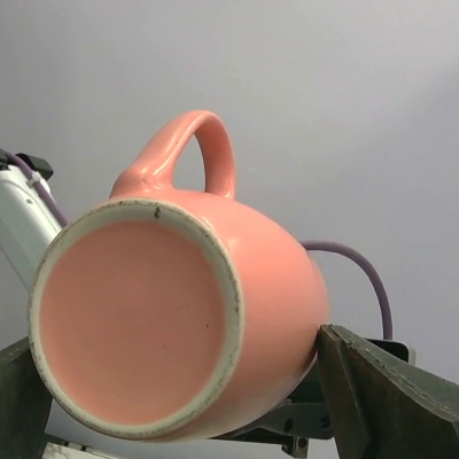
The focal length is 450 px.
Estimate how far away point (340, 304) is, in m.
0.769
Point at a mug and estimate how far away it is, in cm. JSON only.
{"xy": [179, 309], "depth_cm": 10.4}
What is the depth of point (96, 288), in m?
0.109
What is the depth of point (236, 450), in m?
0.807
